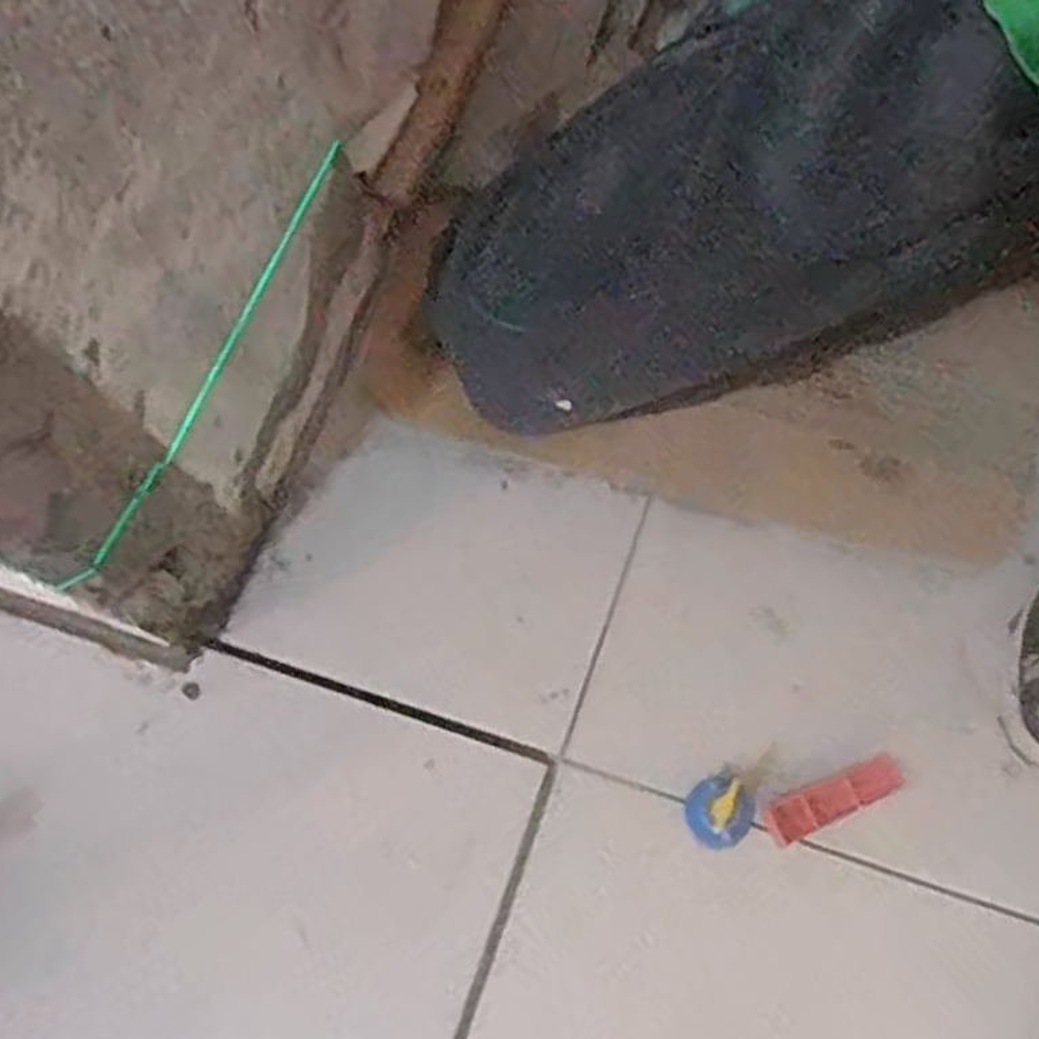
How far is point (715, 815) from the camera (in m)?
0.45
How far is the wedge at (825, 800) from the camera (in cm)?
48.3
